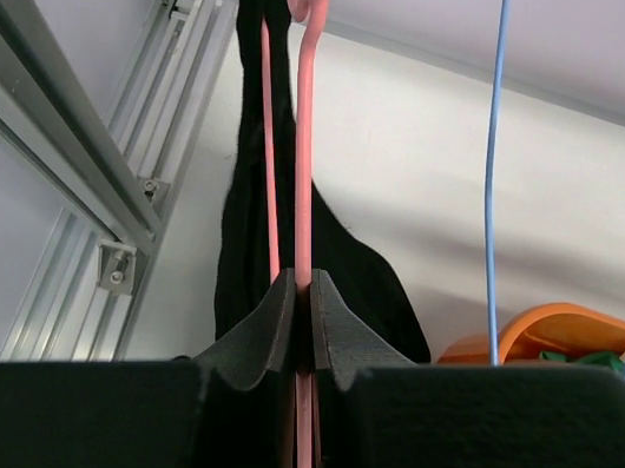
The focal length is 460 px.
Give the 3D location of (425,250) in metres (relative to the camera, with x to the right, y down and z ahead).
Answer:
(0.132, 0.019, 0.546)

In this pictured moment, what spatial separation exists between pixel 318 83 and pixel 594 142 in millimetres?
387

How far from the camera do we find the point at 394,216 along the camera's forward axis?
1.812ft

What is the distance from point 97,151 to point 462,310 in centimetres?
42.2

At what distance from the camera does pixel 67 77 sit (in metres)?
0.21

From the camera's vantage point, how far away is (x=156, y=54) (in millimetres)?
588

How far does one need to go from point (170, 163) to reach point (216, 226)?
0.277 feet

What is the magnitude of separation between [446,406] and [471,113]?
2.081 ft

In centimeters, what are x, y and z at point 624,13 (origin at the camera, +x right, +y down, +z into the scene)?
(34.9, -24.7, 51.0)

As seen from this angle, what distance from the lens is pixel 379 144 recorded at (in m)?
0.58

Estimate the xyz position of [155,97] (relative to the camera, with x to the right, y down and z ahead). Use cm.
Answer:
(-18.3, -15.9, 53.3)

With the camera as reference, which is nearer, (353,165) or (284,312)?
(284,312)

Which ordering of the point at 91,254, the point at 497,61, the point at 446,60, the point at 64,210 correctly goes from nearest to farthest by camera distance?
the point at 91,254 < the point at 64,210 < the point at 497,61 < the point at 446,60

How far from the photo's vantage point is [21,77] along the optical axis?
182 millimetres

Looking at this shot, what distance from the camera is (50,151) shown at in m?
0.23

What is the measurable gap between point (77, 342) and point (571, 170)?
620 mm

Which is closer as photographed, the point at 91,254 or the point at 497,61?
the point at 91,254

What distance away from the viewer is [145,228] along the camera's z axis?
16.93 inches

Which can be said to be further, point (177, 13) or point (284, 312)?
point (177, 13)

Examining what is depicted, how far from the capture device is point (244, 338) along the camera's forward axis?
0.296 ft

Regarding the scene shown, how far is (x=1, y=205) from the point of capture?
0.42 metres

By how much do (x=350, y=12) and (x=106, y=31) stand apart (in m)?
0.30

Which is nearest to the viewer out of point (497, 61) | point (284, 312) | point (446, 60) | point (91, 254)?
point (284, 312)
